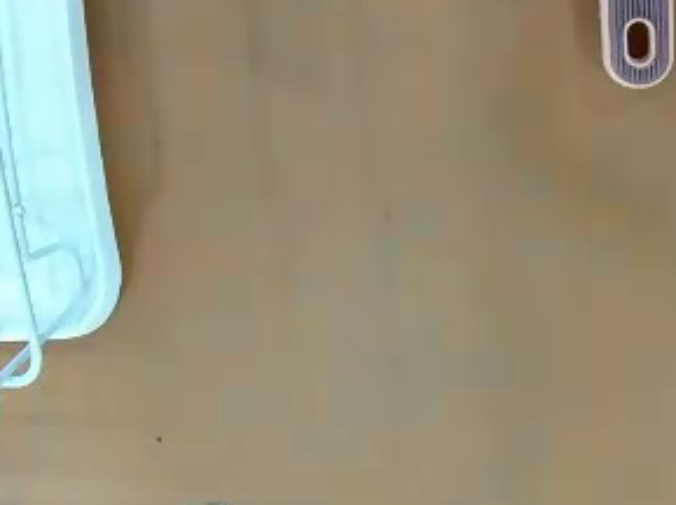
In camera coordinates, the spot at (97, 291) has a depth of 35.9 cm.
The camera sees the spot at (667, 15) at a depth of 26.4 cm.
The photo places the spot at (1, 284) at a depth of 38.3 cm.
From the spot at (134, 457) to the spot at (483, 134) it is 22.7 cm.
The spot at (136, 246) lies at a distance from the spot at (307, 412) of about 10.4 cm.
Between the spot at (483, 134) and the spot at (136, 246), the one closer to the camera is the spot at (483, 134).
